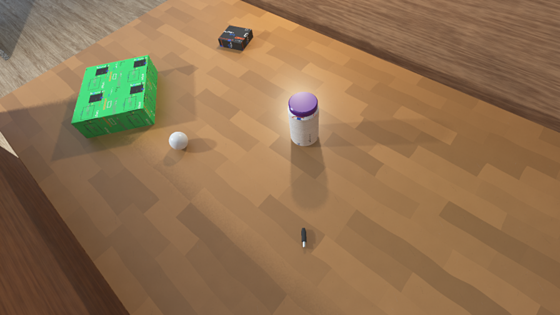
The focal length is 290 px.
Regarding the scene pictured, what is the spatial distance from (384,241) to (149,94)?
0.666 m

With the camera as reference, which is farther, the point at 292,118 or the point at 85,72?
the point at 85,72

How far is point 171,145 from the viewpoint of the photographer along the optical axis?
2.240 ft

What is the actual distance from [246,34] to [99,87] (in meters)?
0.438

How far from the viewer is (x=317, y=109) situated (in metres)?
0.606

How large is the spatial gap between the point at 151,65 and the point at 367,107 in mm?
609

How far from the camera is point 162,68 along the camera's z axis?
2.913 feet

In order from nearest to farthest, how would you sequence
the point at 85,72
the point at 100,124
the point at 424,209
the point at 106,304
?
the point at 424,209, the point at 106,304, the point at 100,124, the point at 85,72

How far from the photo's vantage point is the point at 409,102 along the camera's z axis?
719 millimetres

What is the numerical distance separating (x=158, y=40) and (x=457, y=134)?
920 millimetres

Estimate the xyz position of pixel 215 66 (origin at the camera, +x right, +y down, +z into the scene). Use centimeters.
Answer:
(-19.1, -26.9, 86.8)

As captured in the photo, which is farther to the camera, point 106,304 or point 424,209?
point 106,304

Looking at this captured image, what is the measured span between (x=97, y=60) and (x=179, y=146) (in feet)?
1.709

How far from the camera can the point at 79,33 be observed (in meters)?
2.204

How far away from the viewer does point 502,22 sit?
67.3 centimetres

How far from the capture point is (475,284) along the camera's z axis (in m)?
0.489

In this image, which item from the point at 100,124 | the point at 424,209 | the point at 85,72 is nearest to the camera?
the point at 424,209

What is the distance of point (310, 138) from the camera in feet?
2.137

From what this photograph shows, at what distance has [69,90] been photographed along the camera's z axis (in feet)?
2.864

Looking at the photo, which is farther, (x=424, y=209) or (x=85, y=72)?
(x=85, y=72)

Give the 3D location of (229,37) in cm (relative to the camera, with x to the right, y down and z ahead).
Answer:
(-15.5, -36.7, 89.4)

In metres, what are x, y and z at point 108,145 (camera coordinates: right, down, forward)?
(-0.432, -0.031, 0.739)

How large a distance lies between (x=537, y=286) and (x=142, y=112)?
86.0 cm
